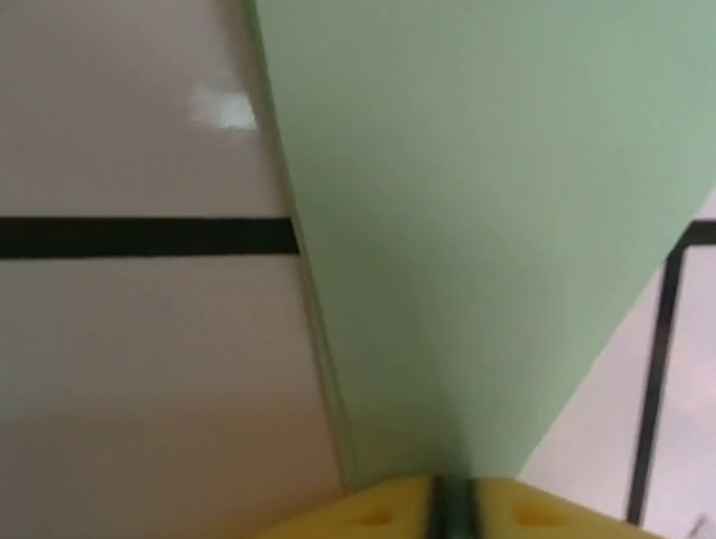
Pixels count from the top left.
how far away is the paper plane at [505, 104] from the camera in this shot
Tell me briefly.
Measured from the camera, the paper plane at [505, 104] is 8.3 cm away.
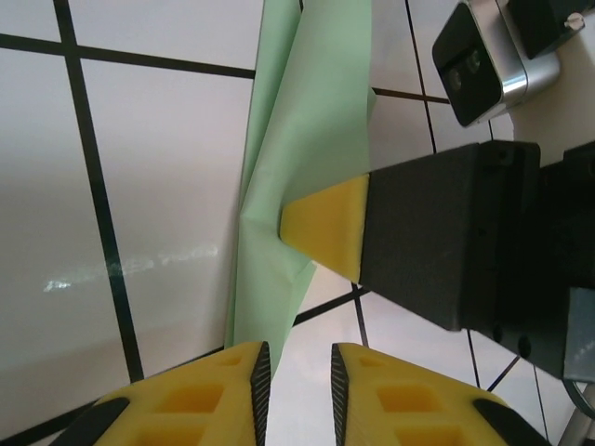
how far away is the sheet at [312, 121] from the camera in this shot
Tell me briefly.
Measured from the camera, the sheet at [312, 121] is 16.2 cm away.
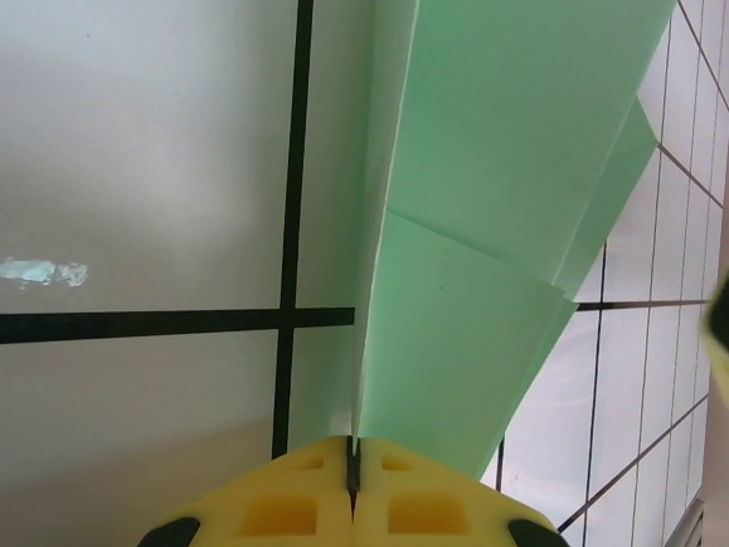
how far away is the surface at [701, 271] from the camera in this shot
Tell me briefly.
Measured from the camera, the surface at [701, 271] is 46.4 cm away.
